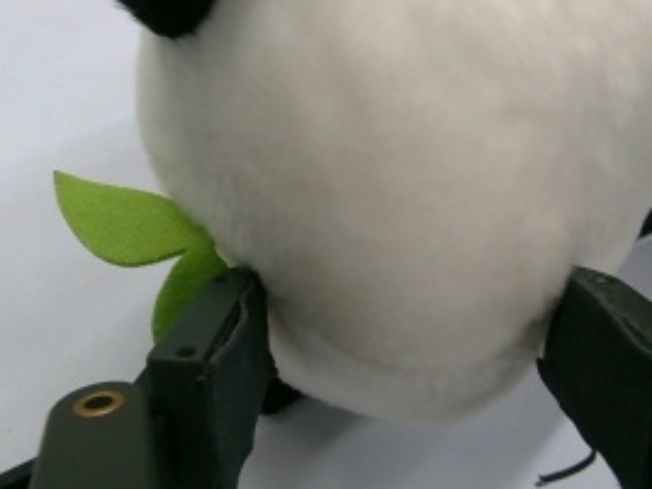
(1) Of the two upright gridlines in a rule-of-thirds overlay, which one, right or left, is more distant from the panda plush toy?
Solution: left
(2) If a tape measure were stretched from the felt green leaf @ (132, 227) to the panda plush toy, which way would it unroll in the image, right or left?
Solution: right
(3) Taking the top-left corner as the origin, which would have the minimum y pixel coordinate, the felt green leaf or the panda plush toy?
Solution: the panda plush toy
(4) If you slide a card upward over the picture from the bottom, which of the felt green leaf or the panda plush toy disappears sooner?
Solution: the felt green leaf
